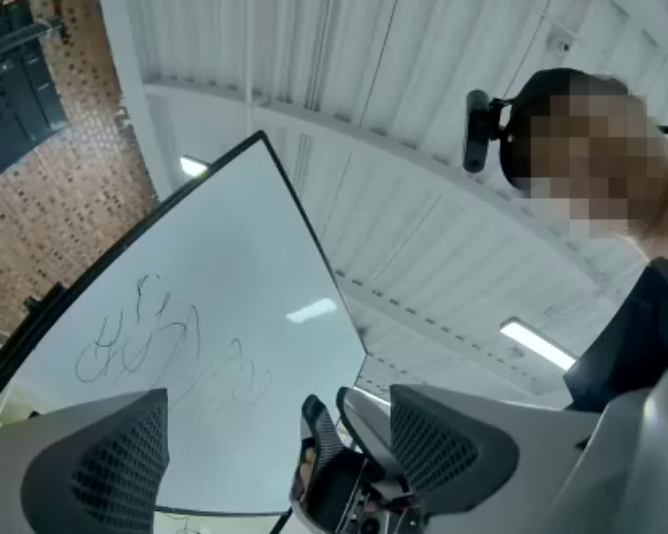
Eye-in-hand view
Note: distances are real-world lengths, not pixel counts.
(1) Say how far the spot at (152,455) is from the spot at (354,283). Reply in plain English.
Solution: I get 3.02 m.
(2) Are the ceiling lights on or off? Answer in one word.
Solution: On
(3) Need depth of the spot at (400,197) from the camera. Reply in plain English.
Solution: Roughly 1.94 m from the viewpoint.
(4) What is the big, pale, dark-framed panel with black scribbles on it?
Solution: It is a whiteboard.
(5) What is the direct line distance between the whiteboard at (205,326) and the spot at (363,52)? Reply in plain English.
Solution: Estimated: 1.70 m.
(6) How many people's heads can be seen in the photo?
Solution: There is one person's head in view.
